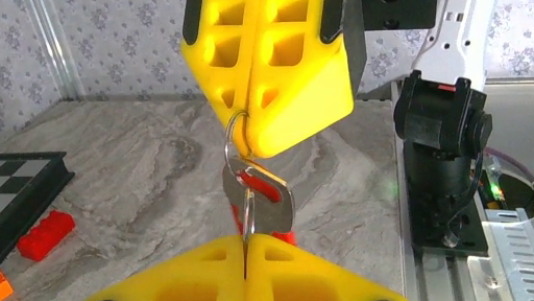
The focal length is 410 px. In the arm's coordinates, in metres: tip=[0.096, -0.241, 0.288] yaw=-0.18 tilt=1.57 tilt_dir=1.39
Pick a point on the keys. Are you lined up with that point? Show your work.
Keys: at (264, 191)
Where the gripper would land if lowered vertically: below the image
Error right in the image ~ 0.006 m
Error up in the image ~ 0.029 m
Image right, in the arm's axes = (cos(yaw), sin(yaw)) = (cos(-0.18), sin(-0.18)) = (0.984, -0.179)
Image up, in the arm's axes = (-sin(yaw), cos(yaw)) = (0.179, 0.984)
Move = error right * image right + error up * image up = 0.006 * (0.984, -0.179) + 0.029 * (0.179, 0.984) = (0.011, 0.027) m
New position = tip + move = (0.096, -0.241) + (0.011, 0.027) = (0.107, -0.214) m
Length of the move = sqrt(0.011**2 + 0.027**2) = 0.029 m
Lined up (within 0.02 m)? 0.029 >= 0.02, so no
